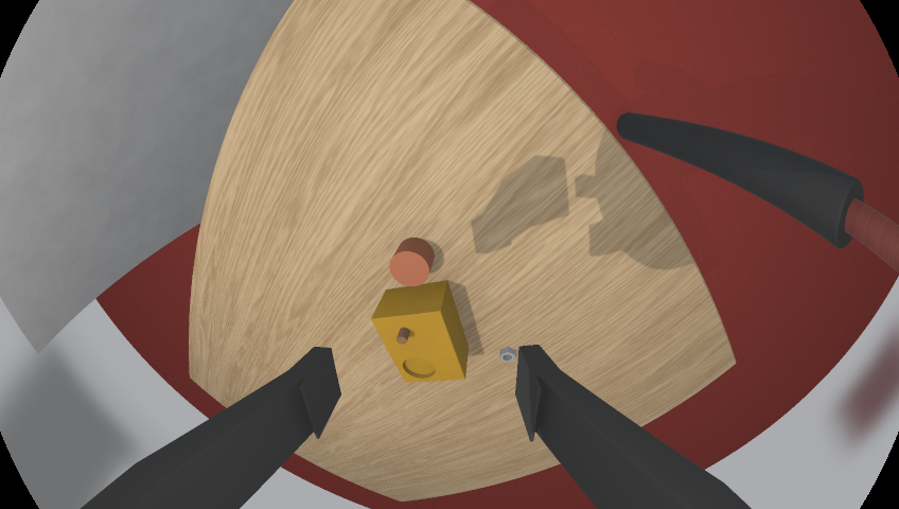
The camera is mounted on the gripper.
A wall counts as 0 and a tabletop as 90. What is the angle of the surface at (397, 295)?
0 deg.
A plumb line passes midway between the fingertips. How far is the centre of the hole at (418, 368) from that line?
0.11 m.
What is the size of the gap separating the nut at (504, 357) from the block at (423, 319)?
0.03 m.
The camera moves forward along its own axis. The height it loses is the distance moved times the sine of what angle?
61 deg.
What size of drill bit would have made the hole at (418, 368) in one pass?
0.03 m.
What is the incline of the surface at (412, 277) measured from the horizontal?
0 deg.
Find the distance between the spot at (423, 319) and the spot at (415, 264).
0.04 m.
